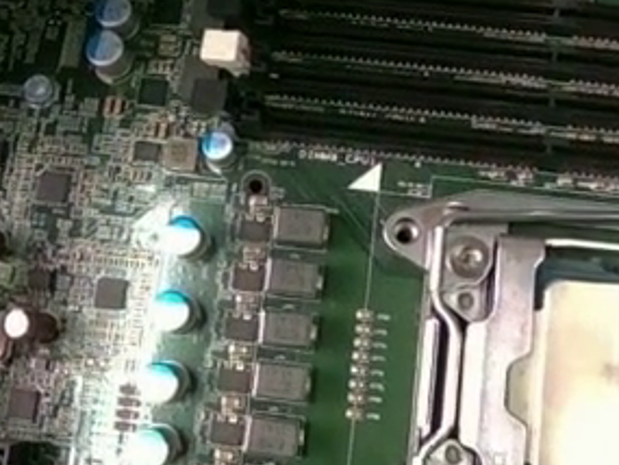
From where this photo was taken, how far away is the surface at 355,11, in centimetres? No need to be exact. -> Approx. 18 centimetres.
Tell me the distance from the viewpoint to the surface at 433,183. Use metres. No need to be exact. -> Approx. 0.18 metres.
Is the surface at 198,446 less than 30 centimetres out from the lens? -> Yep.
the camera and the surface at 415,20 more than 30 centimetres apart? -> Nope.
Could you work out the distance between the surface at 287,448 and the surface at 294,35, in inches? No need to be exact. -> Approx. 3 inches.
